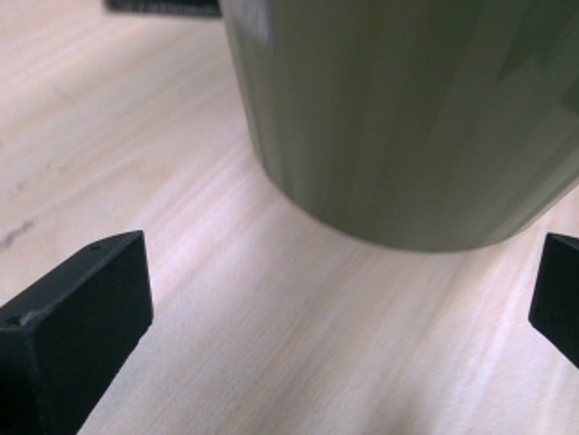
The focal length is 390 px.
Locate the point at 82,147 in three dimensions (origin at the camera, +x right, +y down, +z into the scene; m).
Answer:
(-0.104, -0.035, 0.200)

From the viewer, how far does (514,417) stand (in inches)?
5.17

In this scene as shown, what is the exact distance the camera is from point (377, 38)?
9.4 centimetres

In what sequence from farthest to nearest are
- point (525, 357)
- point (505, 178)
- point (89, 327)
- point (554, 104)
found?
point (525, 357) > point (505, 178) > point (554, 104) > point (89, 327)

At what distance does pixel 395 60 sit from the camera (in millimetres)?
96

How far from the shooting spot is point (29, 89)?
8.77 inches

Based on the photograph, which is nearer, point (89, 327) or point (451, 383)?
point (89, 327)

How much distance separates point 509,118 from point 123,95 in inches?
7.80

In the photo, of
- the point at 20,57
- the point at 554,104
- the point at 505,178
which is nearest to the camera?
the point at 554,104

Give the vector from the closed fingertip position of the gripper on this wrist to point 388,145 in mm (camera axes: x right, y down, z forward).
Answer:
(16, -28, 8)

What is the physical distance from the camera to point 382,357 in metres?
0.143

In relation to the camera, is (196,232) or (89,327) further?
(196,232)

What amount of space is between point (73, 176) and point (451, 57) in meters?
0.173

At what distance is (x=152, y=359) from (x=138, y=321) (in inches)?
2.78

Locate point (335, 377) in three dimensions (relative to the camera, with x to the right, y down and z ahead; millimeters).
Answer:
(17, 57, 139)

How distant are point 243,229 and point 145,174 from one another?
0.058 m

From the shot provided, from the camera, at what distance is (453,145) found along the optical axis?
0.365 ft

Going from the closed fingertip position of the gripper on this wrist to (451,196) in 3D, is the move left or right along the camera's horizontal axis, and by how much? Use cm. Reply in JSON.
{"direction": "right", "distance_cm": 4.0}

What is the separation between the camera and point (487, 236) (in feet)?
0.518

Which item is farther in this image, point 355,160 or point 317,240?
point 317,240

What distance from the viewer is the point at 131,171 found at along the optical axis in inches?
7.52

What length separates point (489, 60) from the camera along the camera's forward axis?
8.8 centimetres

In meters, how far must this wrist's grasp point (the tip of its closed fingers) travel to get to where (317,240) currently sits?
0.059

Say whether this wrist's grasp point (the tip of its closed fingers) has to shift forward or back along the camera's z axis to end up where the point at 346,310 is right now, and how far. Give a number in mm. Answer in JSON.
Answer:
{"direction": "forward", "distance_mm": 41}

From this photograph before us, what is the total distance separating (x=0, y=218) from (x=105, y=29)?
14.7cm

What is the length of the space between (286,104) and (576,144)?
8.8 cm

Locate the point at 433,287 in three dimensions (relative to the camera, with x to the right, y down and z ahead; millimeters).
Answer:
(59, 29, 158)
